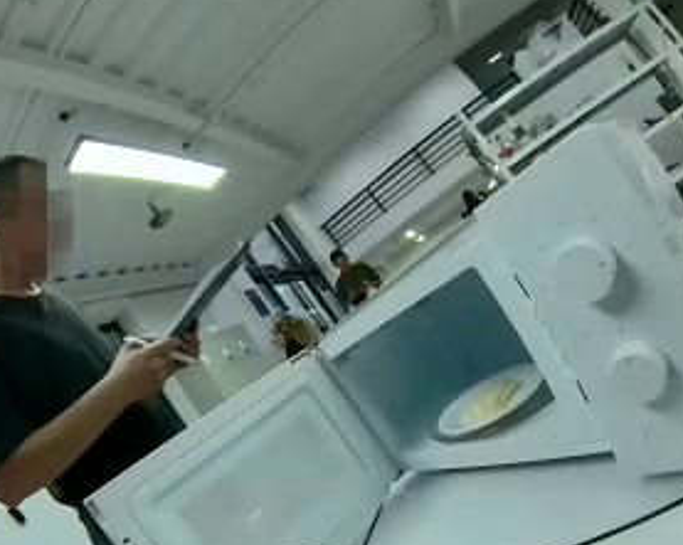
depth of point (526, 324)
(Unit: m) 0.292 meters
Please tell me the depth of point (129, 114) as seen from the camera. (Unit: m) 2.053 meters
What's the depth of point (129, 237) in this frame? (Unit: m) 2.926 meters
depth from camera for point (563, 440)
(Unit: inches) 11.6 inches
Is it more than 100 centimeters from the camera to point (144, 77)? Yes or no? yes
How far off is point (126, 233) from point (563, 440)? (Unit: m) 3.273 meters
